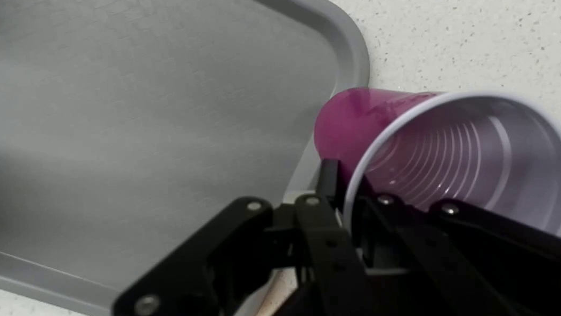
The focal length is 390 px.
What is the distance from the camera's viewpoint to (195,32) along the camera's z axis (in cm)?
28.4

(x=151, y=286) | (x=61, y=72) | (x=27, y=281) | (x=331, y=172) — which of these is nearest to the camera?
(x=151, y=286)

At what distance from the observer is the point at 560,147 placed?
0.491 feet

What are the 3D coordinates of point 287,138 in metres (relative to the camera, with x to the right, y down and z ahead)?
(0.005, -0.016, 0.316)

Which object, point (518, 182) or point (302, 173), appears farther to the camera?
point (302, 173)

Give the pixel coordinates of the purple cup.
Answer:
(354, 114)

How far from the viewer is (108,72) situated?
28.4cm

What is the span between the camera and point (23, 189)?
0.986 ft

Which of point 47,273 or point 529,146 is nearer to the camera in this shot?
point 529,146

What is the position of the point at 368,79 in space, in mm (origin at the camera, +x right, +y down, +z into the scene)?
(67, -60, 296)

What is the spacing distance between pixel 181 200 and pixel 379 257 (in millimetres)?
227

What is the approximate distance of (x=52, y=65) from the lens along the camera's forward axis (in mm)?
278

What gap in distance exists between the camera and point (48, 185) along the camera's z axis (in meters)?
0.302

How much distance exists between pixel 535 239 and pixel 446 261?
38mm

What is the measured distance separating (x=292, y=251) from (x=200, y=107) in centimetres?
19.9

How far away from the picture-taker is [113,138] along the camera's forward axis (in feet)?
0.978

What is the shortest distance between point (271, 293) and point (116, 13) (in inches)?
10.48

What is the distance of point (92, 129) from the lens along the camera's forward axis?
0.294m
